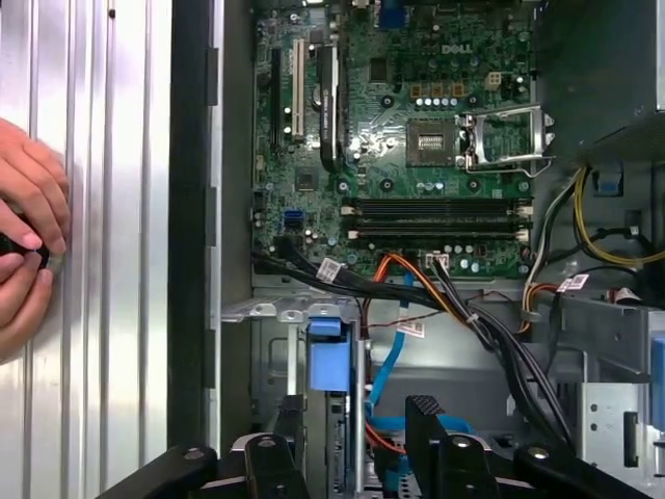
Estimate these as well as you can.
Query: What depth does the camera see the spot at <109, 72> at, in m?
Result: Roughly 0.407 m from the viewpoint.
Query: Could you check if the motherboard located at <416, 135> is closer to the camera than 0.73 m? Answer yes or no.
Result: yes
